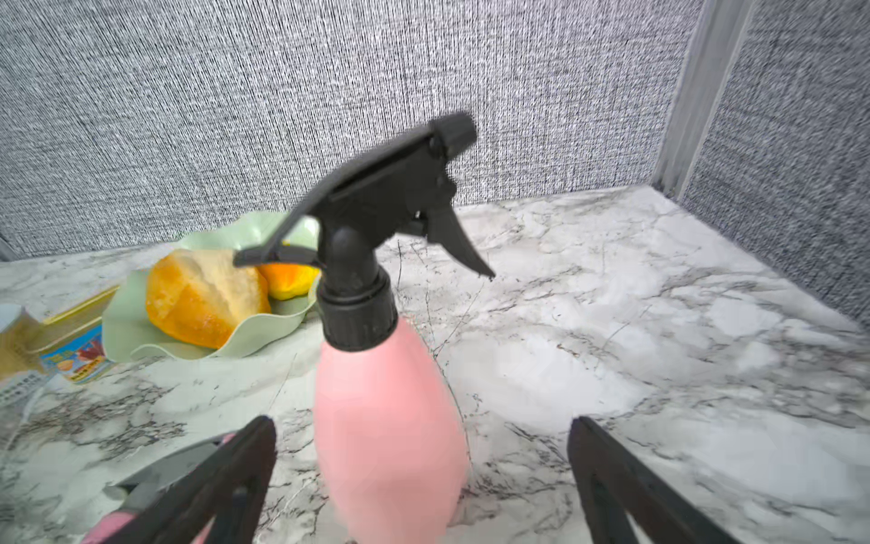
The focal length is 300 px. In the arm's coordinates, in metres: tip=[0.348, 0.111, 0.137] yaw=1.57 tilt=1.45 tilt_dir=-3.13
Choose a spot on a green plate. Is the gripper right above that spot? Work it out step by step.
Green plate: pixel (258, 333)
Where the gripper would land: below the picture
Offset right in the picture ~ -0.160 m
Offset up in the picture ~ 0.140 m
Picture right, in the arm's axes = (cos(yaw), sin(yaw)) = (cos(1.57), sin(1.57)) = (0.001, 1.000)
Picture up, in the arm's axes = (-sin(yaw), cos(yaw)) = (-1.000, 0.001)
Move = offset right * picture right + offset up * picture up = -0.160 * (0.001, 1.000) + 0.140 * (-1.000, 0.001) = (-0.140, -0.160) m
New position = tip + move = (0.348, 0.111) + (-0.140, -0.160) = (0.208, -0.049) m
Length of the move = sqrt((-0.140)**2 + (-0.160)**2) = 0.213 m
Lined up (within 0.02 m)? 0.213 >= 0.02, so no
